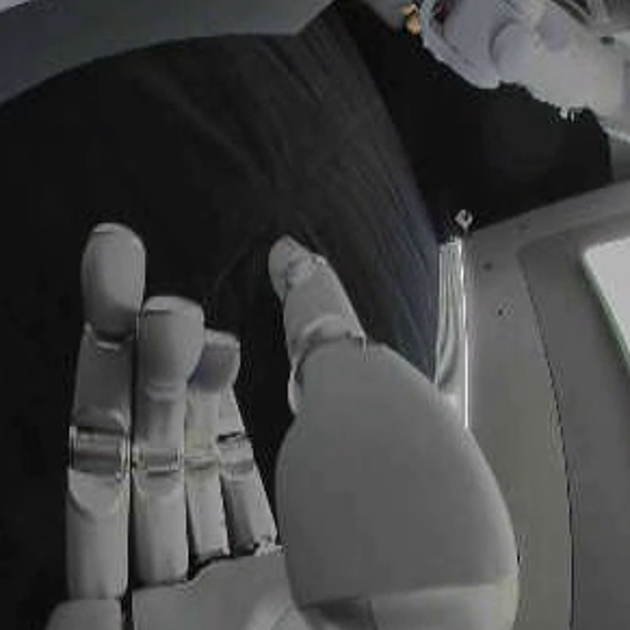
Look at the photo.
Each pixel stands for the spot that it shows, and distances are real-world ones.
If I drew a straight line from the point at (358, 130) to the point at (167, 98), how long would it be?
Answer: roughly 4.1 ft
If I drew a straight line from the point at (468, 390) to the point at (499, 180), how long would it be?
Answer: roughly 5.3 ft
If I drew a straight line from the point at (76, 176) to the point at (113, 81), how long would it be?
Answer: roughly 0.8 ft
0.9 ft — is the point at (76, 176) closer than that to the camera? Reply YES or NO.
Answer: NO
